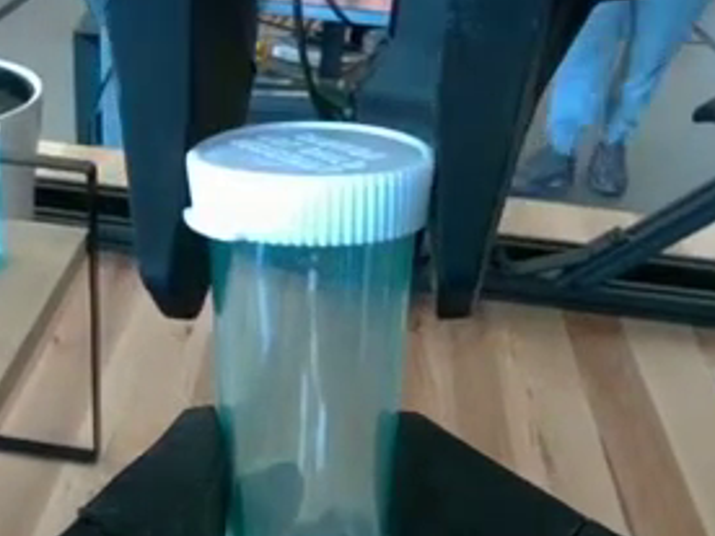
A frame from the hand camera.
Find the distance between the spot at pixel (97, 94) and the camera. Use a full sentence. The camera sees the spot at pixel (97, 94) at a depth of 1798 mm.
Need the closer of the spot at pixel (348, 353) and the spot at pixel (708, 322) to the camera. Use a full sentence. Of the spot at pixel (348, 353) and the spot at pixel (708, 322), nearest the camera position is the spot at pixel (348, 353).
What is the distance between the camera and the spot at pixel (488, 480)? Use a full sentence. From the lens, the spot at pixel (488, 480) is about 86 mm away.
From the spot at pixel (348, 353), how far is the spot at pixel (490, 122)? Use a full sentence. Between the spot at pixel (348, 353) and the spot at pixel (490, 122), the distance is 43 mm.
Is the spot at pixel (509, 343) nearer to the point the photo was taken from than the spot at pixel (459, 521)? No.
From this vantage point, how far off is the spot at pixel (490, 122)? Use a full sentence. The image puts the spot at pixel (490, 122) at a depth of 118 mm.
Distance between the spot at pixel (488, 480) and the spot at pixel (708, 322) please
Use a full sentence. Taking depth into account, the spot at pixel (488, 480) and the spot at pixel (708, 322) are 621 mm apart.
